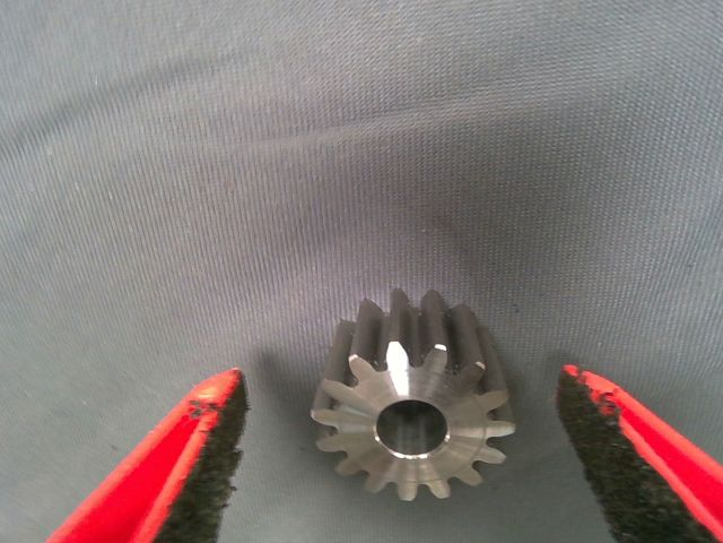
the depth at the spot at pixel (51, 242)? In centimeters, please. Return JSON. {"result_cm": 10.2}
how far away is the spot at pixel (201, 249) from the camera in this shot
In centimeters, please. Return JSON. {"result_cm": 10.0}
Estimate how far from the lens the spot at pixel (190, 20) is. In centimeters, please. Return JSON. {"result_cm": 8.1}
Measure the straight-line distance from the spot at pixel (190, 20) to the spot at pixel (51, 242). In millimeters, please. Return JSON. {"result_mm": 61}
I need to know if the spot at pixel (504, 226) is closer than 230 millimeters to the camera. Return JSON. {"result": true}
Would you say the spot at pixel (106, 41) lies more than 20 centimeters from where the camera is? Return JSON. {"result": false}
